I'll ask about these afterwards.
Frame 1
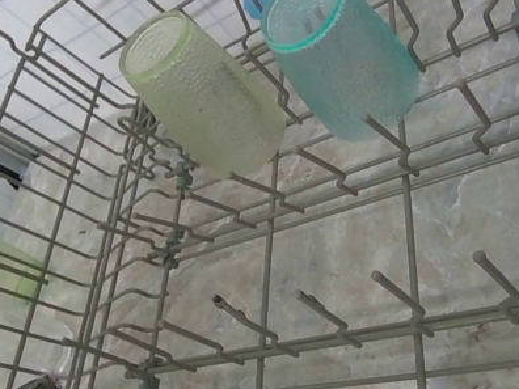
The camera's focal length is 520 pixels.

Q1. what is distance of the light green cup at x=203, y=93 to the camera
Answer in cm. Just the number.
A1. 33.7

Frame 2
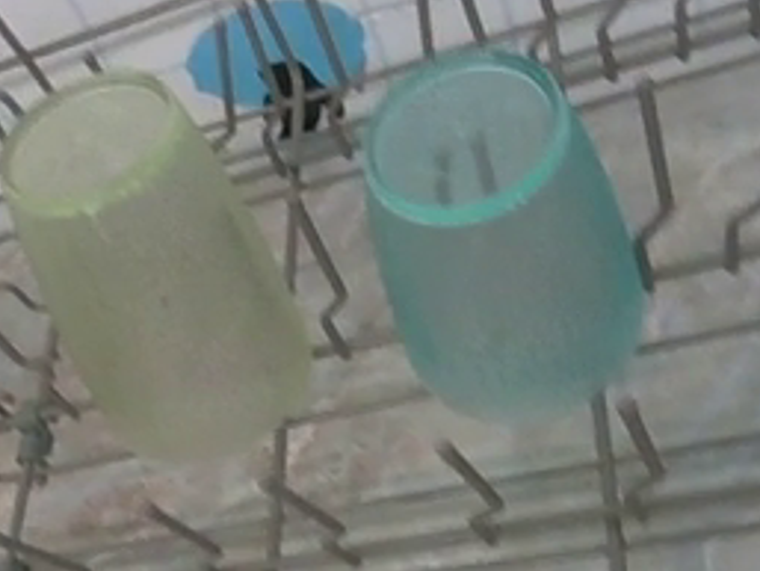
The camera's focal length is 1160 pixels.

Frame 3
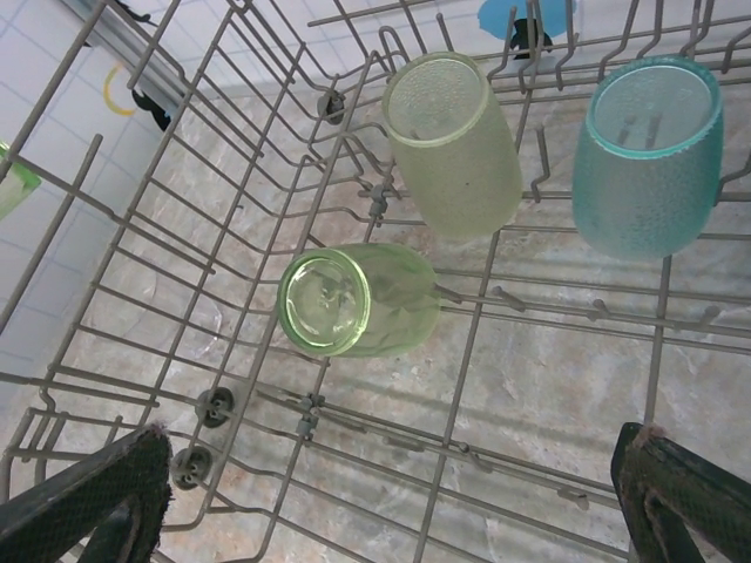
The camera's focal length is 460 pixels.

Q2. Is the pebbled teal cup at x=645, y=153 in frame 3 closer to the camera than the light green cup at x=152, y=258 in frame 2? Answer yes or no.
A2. yes

